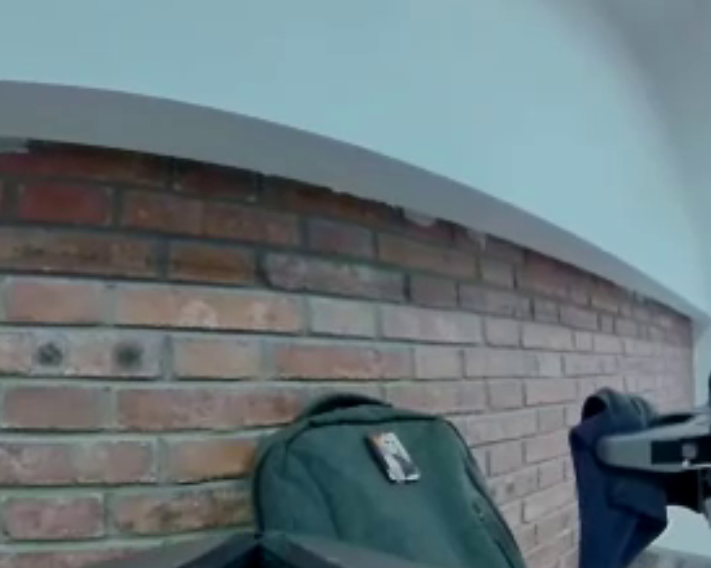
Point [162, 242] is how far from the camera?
41.5 cm

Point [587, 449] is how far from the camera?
33.1 cm

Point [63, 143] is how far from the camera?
37.0 cm

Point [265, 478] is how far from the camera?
34.0 cm

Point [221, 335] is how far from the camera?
43.1 cm

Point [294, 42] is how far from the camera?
40.0 cm

